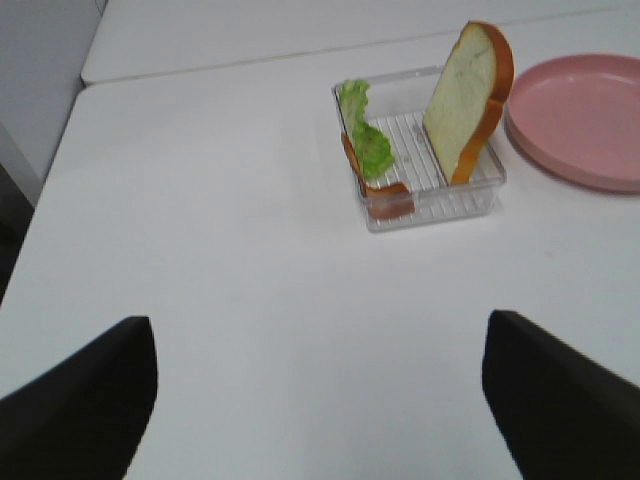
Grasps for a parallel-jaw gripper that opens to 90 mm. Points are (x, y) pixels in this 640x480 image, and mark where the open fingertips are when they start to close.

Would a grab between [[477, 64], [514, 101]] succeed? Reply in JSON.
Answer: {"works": false, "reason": "finger_hits_object"}

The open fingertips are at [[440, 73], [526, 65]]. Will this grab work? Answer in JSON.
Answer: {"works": true}

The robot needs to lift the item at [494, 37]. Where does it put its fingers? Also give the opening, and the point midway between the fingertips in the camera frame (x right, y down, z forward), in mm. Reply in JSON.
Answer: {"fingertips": [[433, 73], [514, 57]], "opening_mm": 78, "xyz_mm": [145, -142, 462]}

